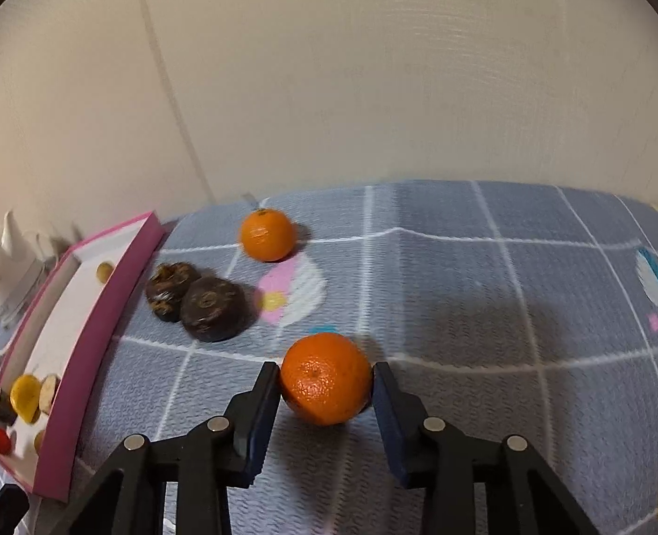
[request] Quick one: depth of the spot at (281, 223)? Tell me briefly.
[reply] Close to 19.7 cm.
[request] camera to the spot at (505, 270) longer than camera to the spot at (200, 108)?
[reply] No.
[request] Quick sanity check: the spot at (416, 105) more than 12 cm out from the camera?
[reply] Yes.
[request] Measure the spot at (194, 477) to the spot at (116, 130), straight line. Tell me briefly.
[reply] Roughly 36.6 cm in a straight line.
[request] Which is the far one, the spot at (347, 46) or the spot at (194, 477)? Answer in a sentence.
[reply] The spot at (347, 46) is farther.
